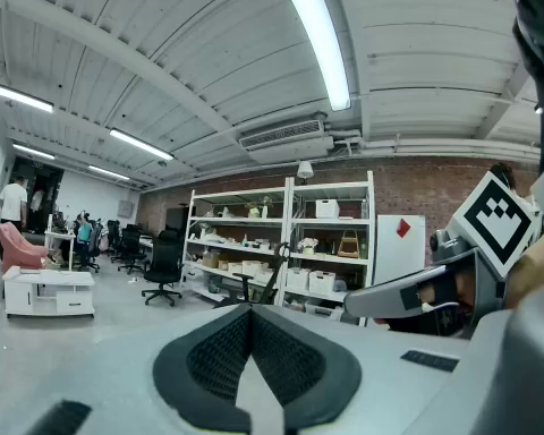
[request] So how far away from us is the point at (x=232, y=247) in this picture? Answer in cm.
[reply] 246.5
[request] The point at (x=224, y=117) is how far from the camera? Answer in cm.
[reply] 233.3
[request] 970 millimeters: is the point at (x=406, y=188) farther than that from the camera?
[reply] Yep.
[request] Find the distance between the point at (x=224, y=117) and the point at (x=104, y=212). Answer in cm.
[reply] 539.7
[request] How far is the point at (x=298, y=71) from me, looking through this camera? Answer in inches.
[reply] 61.6
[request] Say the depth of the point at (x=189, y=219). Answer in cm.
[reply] 302.0
